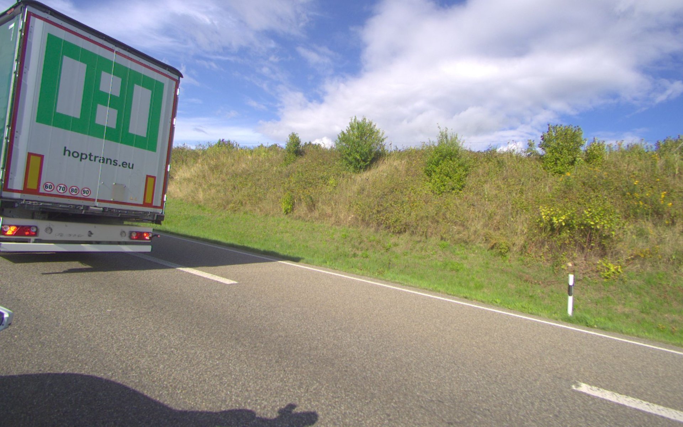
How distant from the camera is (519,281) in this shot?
39.4 feet

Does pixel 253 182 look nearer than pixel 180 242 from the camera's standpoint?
No

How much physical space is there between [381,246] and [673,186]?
39.8 feet

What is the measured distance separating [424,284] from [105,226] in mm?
8237

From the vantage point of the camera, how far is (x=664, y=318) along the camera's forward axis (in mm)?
9753

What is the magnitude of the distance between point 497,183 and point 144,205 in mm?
15814

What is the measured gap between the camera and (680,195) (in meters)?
14.0

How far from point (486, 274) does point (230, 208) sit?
15562 mm

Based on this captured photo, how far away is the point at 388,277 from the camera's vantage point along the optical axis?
11.1 m

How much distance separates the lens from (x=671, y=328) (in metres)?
9.32

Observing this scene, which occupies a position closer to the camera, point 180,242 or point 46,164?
point 46,164

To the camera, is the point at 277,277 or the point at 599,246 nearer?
the point at 277,277

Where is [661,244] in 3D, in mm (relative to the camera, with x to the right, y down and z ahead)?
(10810, 711, 11897)

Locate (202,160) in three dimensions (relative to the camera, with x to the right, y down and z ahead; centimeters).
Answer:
(-1307, -559, 3259)

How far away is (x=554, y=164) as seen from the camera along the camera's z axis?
17.8 metres

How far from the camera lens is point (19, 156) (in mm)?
5406

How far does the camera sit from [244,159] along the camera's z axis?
30306 mm

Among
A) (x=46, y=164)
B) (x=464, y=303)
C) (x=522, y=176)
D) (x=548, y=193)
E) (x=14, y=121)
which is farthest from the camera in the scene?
(x=522, y=176)

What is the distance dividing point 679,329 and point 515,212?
6.59 meters

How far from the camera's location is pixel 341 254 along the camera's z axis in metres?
15.4

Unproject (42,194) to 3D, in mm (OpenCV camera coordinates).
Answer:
(-4651, -418, 5428)

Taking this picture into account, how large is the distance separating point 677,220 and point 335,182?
15.9m

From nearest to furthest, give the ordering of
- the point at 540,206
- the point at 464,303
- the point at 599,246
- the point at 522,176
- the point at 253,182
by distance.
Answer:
the point at 464,303, the point at 599,246, the point at 540,206, the point at 522,176, the point at 253,182
